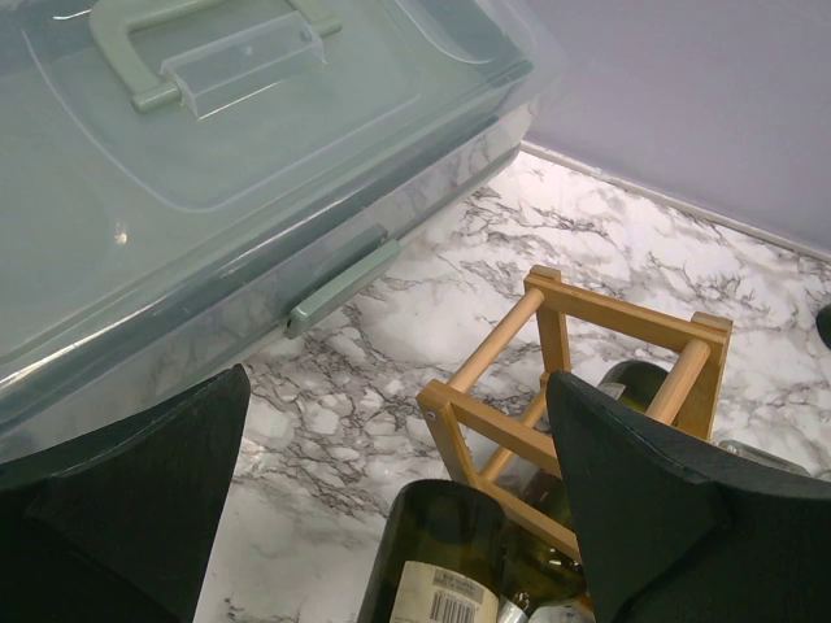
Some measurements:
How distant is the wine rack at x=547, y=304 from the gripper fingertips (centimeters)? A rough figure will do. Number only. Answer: 22
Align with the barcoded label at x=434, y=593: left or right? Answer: right
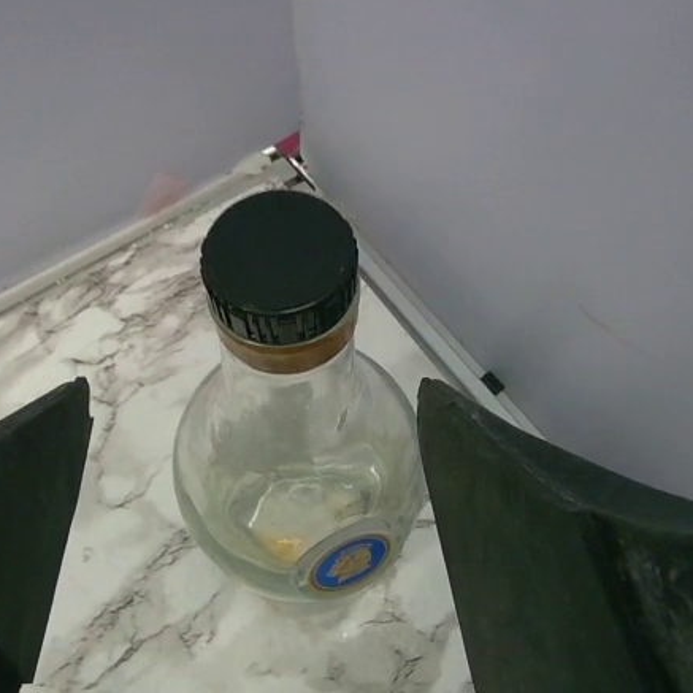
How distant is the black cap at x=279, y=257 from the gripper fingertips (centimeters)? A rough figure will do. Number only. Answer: 5
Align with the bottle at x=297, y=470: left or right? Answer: right
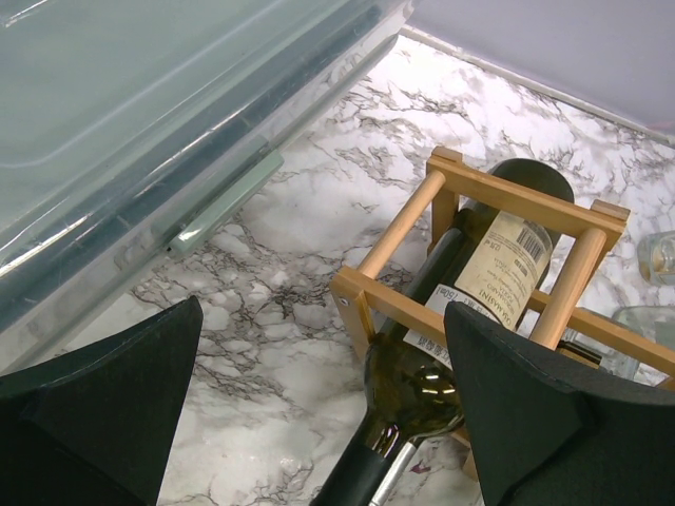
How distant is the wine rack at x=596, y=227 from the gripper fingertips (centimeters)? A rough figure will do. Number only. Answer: 19
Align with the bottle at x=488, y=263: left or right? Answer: right
